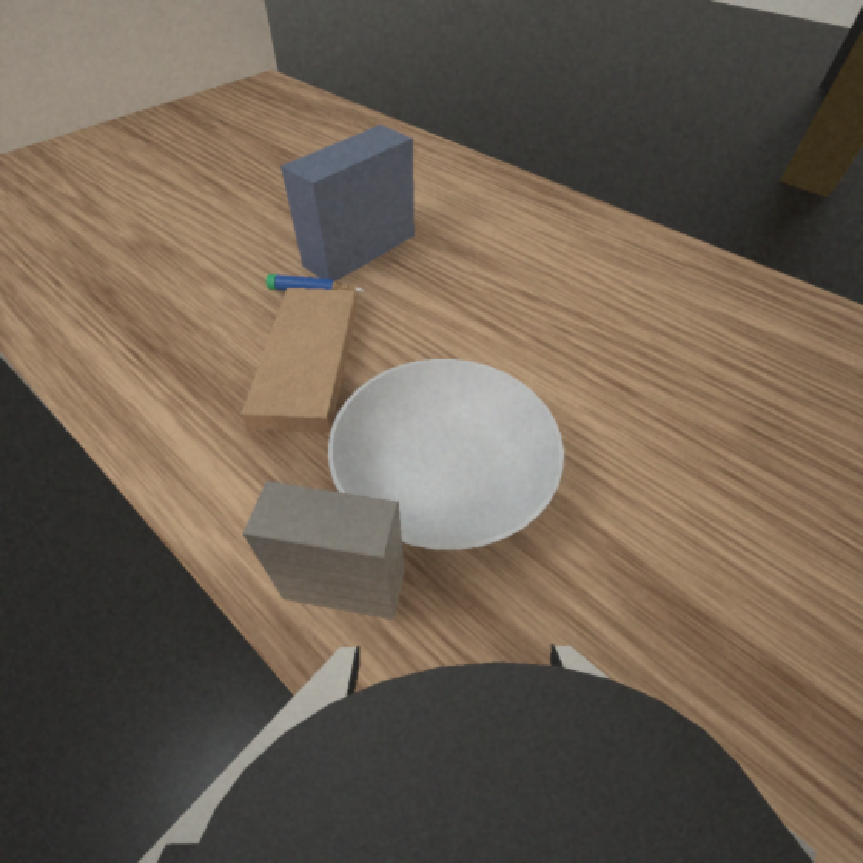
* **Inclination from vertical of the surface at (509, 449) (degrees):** 59
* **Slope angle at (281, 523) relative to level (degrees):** 0
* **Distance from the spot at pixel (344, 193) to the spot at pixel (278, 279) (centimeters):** 10
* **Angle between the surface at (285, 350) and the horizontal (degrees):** 0
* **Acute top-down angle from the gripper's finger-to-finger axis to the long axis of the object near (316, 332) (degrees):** 87
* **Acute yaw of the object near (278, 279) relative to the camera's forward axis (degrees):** 83
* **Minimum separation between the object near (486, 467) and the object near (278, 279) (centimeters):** 14
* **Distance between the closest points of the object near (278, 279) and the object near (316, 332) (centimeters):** 1
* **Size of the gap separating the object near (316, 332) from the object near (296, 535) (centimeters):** 10
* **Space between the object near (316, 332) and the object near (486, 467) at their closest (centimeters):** 2
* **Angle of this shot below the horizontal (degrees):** 52
